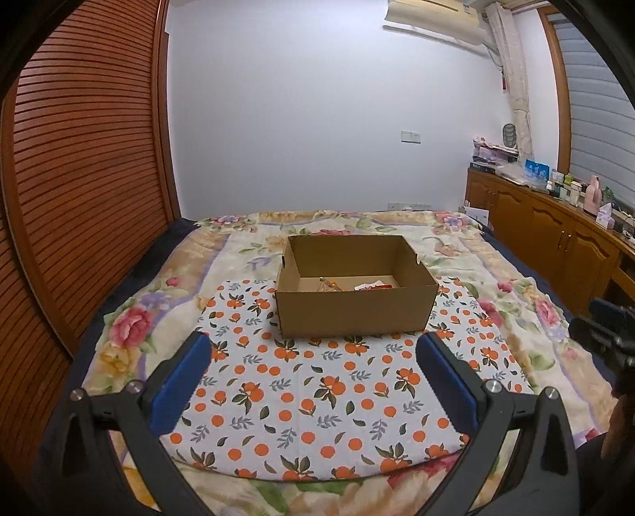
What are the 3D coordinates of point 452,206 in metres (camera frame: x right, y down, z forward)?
(1.275, -0.531, 1.963)

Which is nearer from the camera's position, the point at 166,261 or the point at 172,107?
the point at 166,261

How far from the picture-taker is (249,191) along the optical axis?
189.1 cm

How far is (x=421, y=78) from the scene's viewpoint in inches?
55.87

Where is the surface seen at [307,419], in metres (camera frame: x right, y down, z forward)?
(-0.012, 0.244, 0.326)

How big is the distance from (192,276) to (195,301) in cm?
11.2

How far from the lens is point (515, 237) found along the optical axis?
1267mm

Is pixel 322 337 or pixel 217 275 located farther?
pixel 217 275

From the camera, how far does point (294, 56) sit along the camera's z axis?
1.354 m

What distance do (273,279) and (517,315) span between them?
0.748 m

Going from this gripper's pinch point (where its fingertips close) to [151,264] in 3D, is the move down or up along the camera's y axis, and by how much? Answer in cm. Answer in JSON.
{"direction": "up", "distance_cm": 3.2}

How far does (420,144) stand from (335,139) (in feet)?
2.354

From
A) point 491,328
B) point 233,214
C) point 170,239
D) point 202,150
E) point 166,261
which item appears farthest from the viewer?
point 233,214

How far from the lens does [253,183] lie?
1.858 m

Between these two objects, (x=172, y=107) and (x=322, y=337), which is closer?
(x=322, y=337)

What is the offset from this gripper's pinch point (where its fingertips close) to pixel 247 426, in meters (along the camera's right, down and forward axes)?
(-0.106, 0.220, 0.178)

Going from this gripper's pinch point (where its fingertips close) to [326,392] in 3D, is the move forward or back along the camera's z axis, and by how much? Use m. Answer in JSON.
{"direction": "forward", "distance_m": 0.241}

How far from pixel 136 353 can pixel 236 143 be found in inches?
68.76

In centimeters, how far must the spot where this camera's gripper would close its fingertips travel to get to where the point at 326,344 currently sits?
36.4

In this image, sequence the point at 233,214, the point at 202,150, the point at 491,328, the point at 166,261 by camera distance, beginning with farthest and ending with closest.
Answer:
the point at 233,214 → the point at 202,150 → the point at 166,261 → the point at 491,328

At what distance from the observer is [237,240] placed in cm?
95.2

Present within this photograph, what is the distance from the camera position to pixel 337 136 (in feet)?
5.576

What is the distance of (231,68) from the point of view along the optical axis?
1362 millimetres

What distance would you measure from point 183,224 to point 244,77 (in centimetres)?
134.9

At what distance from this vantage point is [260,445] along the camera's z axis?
28.2cm

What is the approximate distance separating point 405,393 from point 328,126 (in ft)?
5.985

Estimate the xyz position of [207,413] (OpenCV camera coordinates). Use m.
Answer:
(-0.178, 0.248, 0.321)
